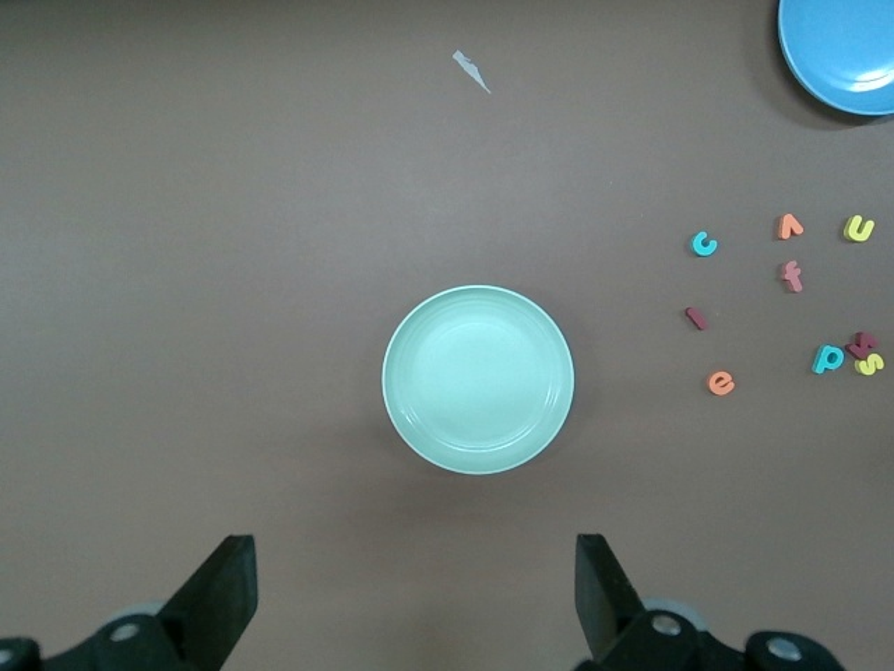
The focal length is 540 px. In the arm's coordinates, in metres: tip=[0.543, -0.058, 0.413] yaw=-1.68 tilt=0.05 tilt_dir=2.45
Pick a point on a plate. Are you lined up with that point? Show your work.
Plate: pixel (477, 369)
Spot straight below the gripper: (451, 351)
Error right in the image ≈ 0.026 m
Error up in the image ≈ -0.020 m
Image right, in the arm's axes = (cos(yaw), sin(yaw)) = (cos(-1.68), sin(-1.68)) = (-0.109, -0.994)
Image up, in the arm's axes = (-sin(yaw), cos(yaw)) = (0.994, -0.109)
Move = error right × image right + error up × image up = 0.026 × (-0.109, -0.994) + (-0.020) × (0.994, -0.109) = (-0.023, -0.024) m
Goal = tip + move = (0.543, -0.058) + (-0.023, -0.024) = (0.520, -0.082) m
Length of the move = √((-0.023)² + (-0.024)²) = 0.033 m
Lined up (within 0.02 m)? 0.033 ≥ 0.02, so no
